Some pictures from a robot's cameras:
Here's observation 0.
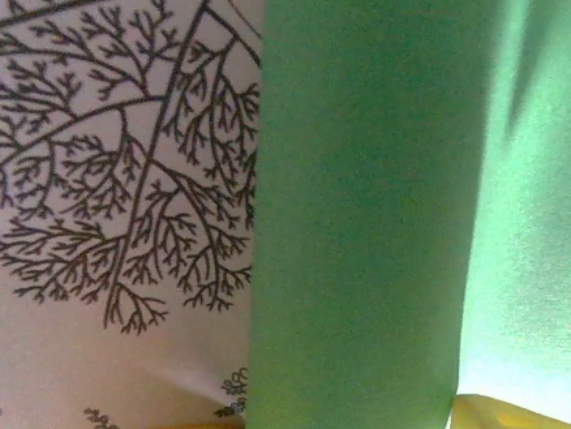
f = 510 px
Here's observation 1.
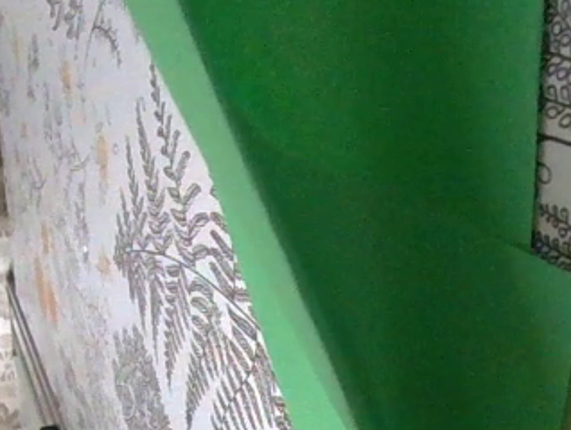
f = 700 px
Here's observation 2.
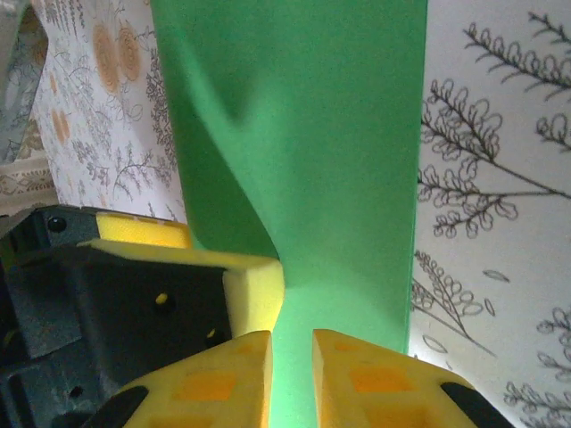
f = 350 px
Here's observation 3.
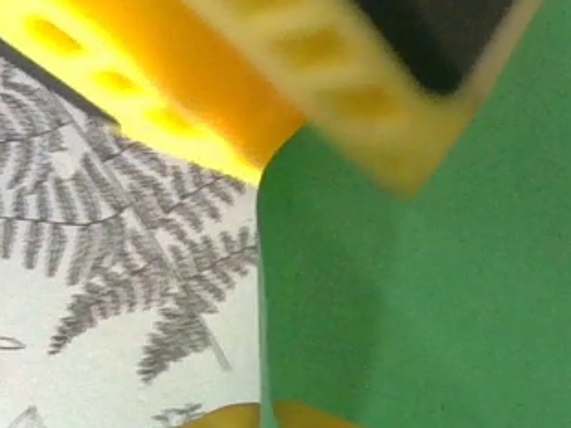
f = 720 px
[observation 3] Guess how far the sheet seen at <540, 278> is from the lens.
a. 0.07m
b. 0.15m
b
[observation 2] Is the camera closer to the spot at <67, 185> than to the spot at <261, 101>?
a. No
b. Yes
a
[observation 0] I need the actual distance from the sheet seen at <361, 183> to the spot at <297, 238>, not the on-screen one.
0.01m
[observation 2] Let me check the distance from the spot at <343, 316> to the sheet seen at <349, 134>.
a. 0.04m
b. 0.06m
b
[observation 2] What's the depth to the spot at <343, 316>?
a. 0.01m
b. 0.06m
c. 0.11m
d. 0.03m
c
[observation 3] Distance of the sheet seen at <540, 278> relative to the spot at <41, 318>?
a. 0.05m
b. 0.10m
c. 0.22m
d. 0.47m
b
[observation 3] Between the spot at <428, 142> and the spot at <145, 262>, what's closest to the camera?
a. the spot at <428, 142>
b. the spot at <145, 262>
a
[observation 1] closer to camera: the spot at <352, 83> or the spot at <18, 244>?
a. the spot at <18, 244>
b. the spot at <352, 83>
b
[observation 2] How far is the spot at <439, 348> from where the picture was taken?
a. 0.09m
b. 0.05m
a
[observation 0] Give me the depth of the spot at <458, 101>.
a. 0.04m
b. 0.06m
b
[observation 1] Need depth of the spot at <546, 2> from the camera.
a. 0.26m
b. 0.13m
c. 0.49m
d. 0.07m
d
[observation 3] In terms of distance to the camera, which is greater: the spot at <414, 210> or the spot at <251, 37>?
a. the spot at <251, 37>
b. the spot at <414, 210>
b
